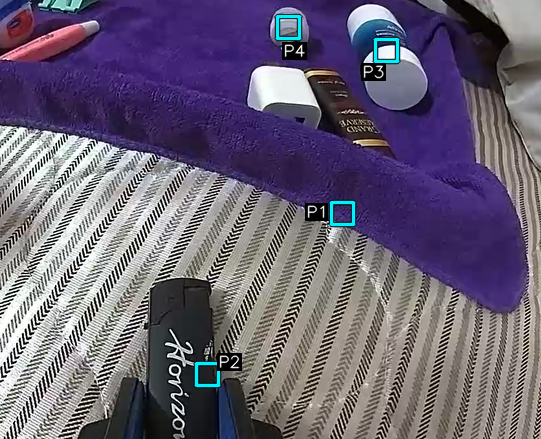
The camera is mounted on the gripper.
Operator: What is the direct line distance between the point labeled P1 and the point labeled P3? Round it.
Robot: approx. 4 inches
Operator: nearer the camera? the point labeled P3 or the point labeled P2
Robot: the point labeled P2
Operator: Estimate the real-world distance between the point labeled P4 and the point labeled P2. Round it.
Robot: approx. 8 inches
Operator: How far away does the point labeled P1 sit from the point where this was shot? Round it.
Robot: approx. 6 inches
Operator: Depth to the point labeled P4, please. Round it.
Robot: approx. 9 inches
